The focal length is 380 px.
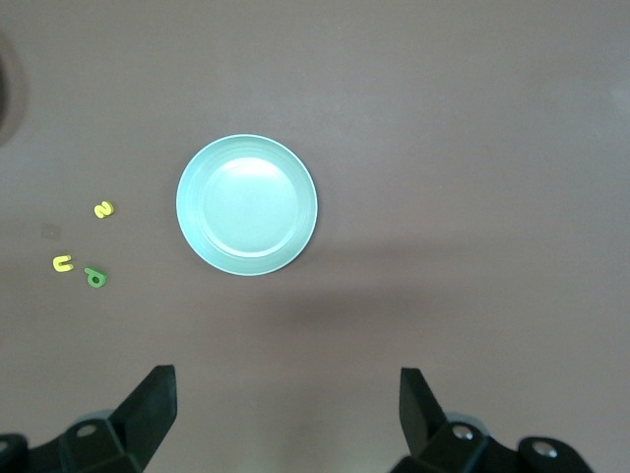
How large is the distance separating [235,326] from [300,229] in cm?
18.4

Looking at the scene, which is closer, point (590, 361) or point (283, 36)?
point (283, 36)

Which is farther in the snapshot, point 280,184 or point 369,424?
point 369,424

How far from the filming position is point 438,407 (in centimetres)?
11.8

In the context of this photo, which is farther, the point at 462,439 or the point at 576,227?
the point at 576,227

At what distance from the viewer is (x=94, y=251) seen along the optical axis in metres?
0.58

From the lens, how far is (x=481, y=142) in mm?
537

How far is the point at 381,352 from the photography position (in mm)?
584

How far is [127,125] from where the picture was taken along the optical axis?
1.791 ft

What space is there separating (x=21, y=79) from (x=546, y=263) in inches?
31.74

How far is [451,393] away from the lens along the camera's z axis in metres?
0.59

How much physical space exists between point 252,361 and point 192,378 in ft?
0.34

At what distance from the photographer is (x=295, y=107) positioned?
0.54 metres

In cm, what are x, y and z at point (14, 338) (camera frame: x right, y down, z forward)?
(-48.1, 15.9, 59.8)

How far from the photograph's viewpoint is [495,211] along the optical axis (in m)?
0.55

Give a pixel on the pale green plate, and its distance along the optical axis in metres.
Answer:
(247, 204), 0.556 metres

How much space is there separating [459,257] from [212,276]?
1.214 feet

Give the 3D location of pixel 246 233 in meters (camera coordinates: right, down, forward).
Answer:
(-0.104, -0.007, 0.561)
